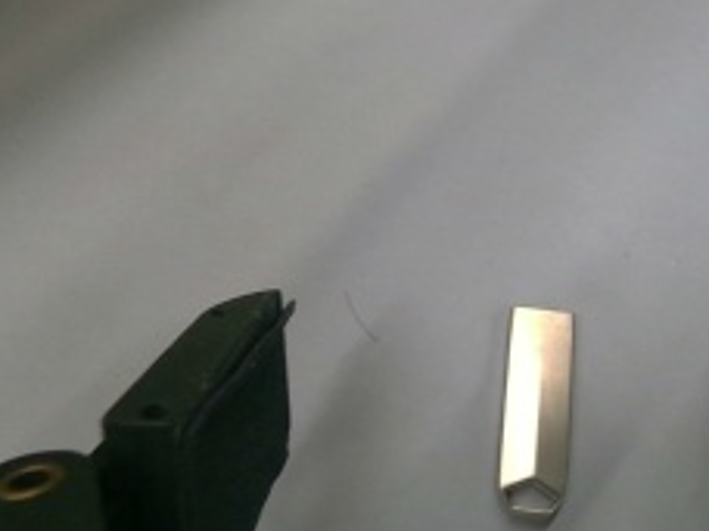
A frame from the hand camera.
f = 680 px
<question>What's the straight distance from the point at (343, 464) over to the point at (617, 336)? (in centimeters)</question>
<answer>about 5.7 centimetres</answer>
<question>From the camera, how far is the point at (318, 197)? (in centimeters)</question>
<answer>about 14.4 centimetres</answer>
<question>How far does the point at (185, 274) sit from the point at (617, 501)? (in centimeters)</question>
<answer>about 9.2 centimetres</answer>
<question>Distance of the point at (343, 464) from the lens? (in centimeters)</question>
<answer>about 11.8 centimetres</answer>
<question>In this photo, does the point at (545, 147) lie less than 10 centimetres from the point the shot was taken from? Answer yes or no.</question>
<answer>no</answer>
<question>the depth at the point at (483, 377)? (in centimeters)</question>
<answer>about 12.3 centimetres</answer>
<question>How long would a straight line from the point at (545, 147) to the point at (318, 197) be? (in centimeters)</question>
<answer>about 5.0 centimetres</answer>
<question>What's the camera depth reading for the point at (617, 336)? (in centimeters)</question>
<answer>about 12.4 centimetres</answer>
